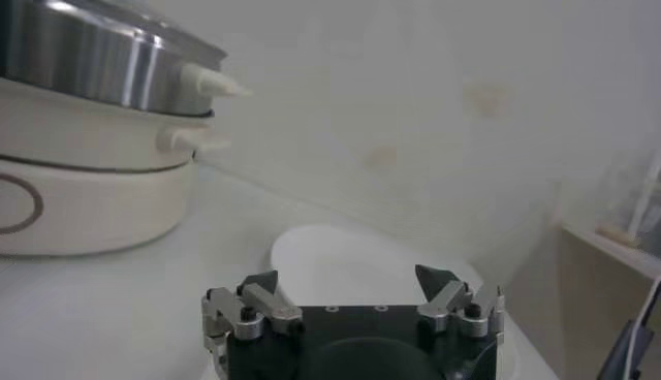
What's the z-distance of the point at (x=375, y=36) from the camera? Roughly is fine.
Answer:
about 0.63 metres
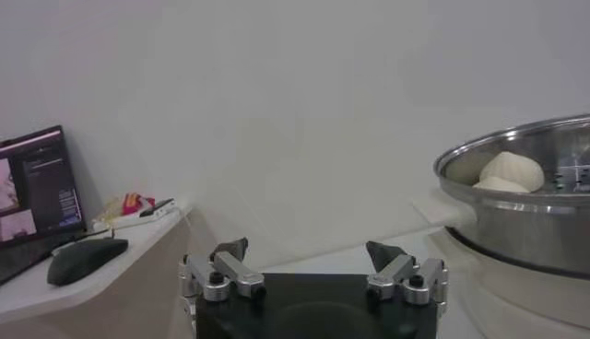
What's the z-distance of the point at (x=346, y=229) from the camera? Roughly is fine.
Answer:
about 0.69 metres
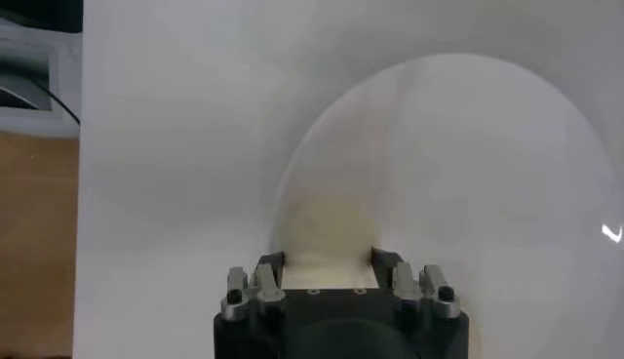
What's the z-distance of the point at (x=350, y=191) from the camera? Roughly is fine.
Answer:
about 0.25 metres
